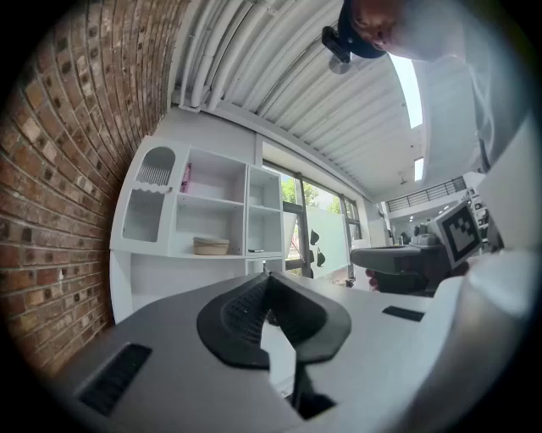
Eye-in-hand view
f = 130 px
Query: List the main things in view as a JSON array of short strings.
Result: ["brick wall", "white shelving unit", "woven basket", "pink item on a shelf", "black gripper", "windows", "black-and-white square marker", "ceiling lights", "person wearing a cap"]
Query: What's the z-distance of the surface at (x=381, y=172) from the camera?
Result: Its depth is about 2692 mm.
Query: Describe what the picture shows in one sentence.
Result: A fisheye view past a black gripper shows a room with a brick wall, a white shelving unit, windows, and a person leaning in from above.
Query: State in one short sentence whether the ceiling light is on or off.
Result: The ceiling light is on.
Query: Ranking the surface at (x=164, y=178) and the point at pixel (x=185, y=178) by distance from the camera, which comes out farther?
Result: Probably the point at pixel (x=185, y=178).
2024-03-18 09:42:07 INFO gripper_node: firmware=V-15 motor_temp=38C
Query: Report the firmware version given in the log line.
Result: The firmware version is V-15.
